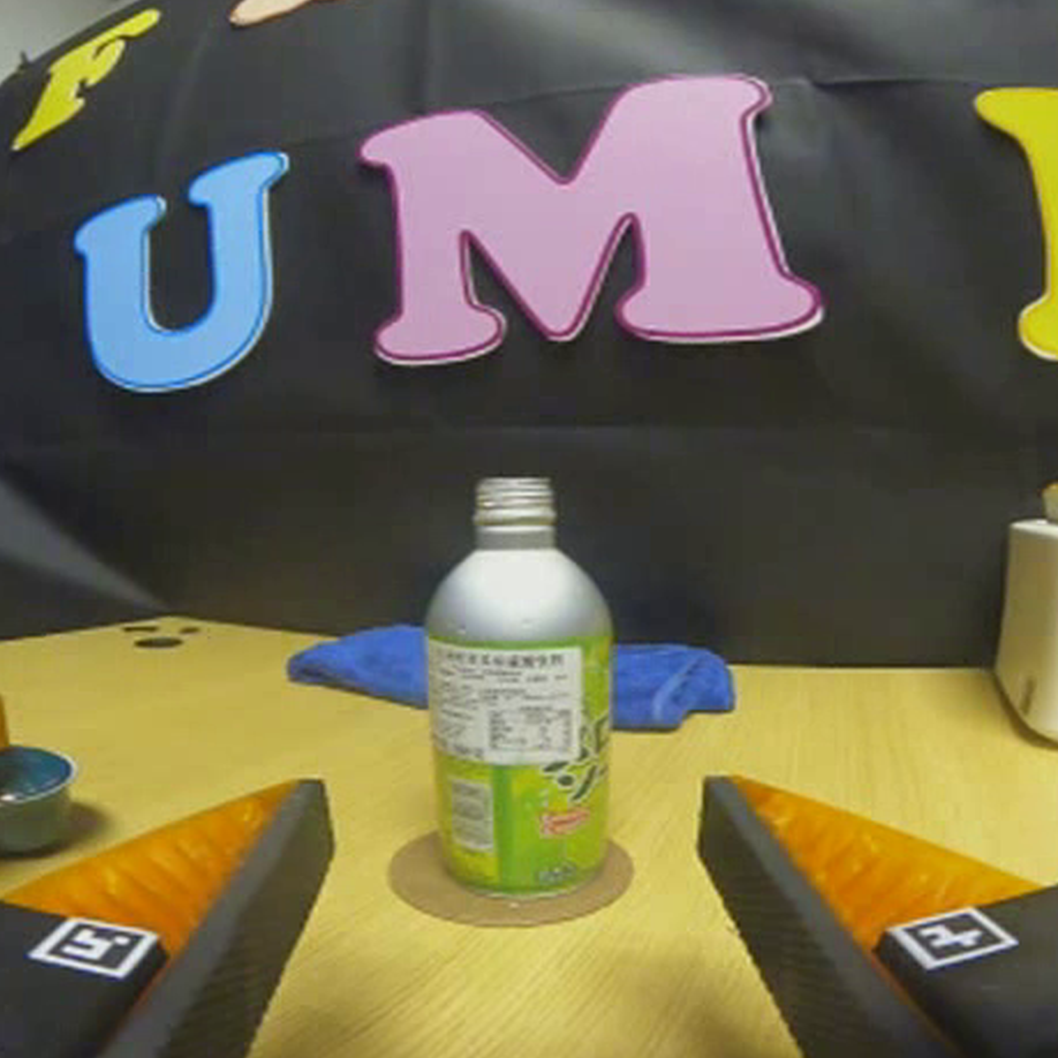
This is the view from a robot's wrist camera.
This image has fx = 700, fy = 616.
Width across the silver bottle located at [517, 625], please.
(A) 5.8 cm
(B) 11.6 cm
(C) 2.9 cm
Answer: (A) 5.8 cm
camera to the round brown coaster located at [425, 883] distance pls
(A) 76.1 cm
(B) 23.8 cm
(C) 136.1 cm
(D) 42.6 cm
Answer: (B) 23.8 cm
Seen from the camera, which is farther off, the silver bottle located at [517, 625] or the blue cloth located at [671, 676]?
(A) the blue cloth
(B) the silver bottle
Answer: (A) the blue cloth
